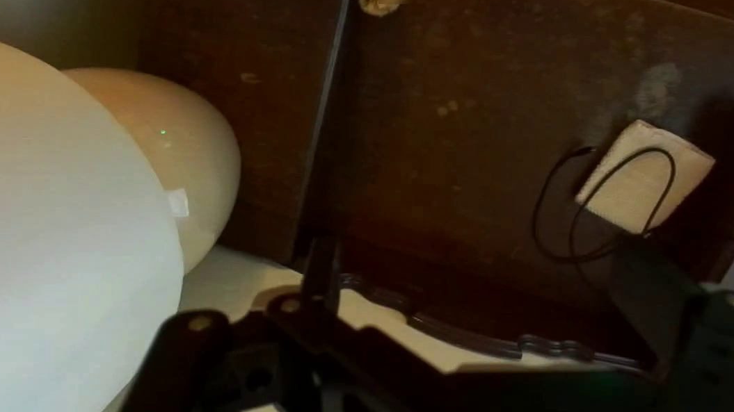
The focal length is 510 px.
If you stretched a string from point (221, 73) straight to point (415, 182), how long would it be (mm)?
approx. 315 millimetres
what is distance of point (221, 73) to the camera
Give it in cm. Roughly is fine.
approx. 62 centimetres
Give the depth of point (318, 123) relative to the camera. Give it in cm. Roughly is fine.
approx. 63 centimetres
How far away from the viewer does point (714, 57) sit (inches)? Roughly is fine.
approx. 25 inches
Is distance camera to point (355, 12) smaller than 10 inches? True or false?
false
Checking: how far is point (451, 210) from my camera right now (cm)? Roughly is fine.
approx. 77 centimetres
